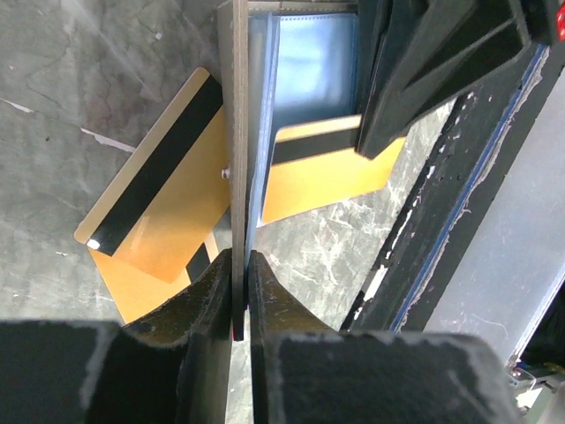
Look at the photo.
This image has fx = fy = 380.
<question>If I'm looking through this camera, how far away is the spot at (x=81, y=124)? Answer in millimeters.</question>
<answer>133</answer>
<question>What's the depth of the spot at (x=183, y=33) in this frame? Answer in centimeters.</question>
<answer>14.4</answer>
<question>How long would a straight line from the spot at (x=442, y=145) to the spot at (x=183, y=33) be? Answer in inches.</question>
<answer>8.3</answer>
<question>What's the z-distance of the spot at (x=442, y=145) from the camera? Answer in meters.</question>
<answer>0.285</answer>
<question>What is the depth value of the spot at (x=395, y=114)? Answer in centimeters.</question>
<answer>17.8</answer>
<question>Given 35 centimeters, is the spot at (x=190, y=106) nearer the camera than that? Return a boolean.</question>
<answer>True</answer>
